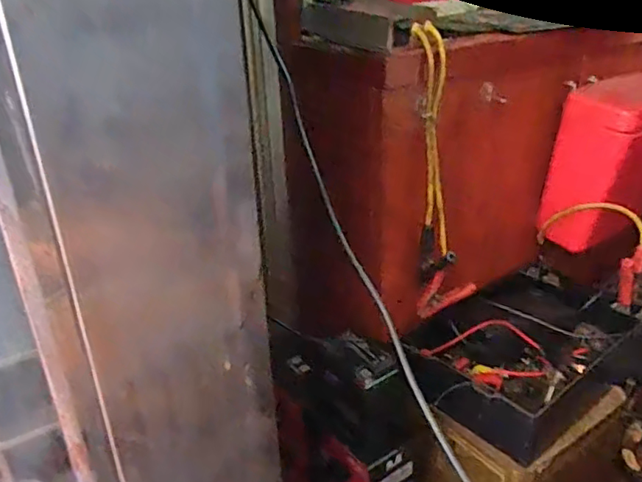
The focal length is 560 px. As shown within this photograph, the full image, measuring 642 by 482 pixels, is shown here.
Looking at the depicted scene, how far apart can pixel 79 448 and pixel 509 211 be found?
28.24 inches

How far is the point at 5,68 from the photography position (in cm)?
25.9

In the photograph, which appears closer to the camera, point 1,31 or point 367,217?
point 1,31

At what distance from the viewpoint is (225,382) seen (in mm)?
393

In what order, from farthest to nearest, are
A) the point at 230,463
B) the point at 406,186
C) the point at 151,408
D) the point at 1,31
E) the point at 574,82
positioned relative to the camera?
1. the point at 574,82
2. the point at 406,186
3. the point at 230,463
4. the point at 151,408
5. the point at 1,31

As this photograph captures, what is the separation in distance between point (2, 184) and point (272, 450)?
288 millimetres

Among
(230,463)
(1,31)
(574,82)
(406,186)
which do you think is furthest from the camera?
(574,82)

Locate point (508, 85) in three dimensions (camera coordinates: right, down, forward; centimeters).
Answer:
(25.7, -21.4, 77.2)

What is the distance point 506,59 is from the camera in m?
0.748

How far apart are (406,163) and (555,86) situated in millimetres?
290

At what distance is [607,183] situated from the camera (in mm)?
807

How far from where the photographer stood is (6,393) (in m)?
0.324

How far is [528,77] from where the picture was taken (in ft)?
2.574

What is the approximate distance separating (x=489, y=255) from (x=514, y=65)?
29.0cm

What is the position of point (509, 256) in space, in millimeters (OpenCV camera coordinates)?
(308, 25, 921)

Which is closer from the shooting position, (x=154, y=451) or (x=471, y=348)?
(x=154, y=451)

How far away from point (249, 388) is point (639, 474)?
876 millimetres

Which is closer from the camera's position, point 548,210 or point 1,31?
point 1,31

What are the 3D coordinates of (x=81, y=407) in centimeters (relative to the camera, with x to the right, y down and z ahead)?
(-14.4, 10.0, 33.9)

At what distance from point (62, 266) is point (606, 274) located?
835mm

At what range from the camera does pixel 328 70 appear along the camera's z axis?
2.512ft

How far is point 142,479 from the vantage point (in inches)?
15.26

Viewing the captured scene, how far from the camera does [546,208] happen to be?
35.05 inches
